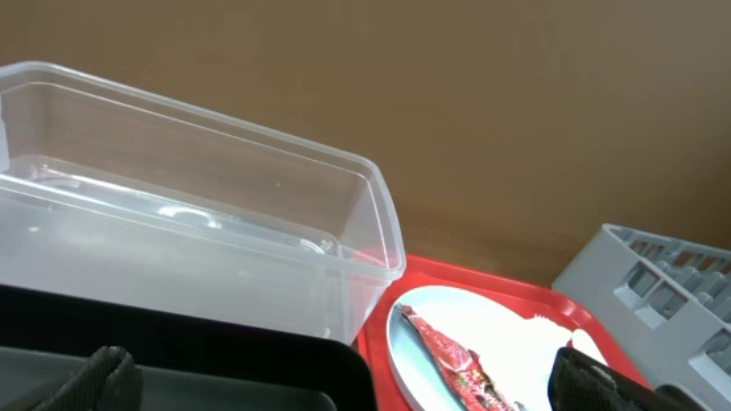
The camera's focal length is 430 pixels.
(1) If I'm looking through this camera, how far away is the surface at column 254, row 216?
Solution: Depth: 43.1 centimetres.
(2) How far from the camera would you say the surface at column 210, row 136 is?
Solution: It's about 38.7 centimetres away.
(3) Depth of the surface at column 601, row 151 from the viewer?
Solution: The surface at column 601, row 151 sits about 66.7 centimetres away.
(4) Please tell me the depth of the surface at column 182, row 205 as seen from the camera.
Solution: It's 41.0 centimetres away.
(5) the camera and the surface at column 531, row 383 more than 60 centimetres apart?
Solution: no
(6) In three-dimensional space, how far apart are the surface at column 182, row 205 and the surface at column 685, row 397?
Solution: It comes to 50.7 centimetres.
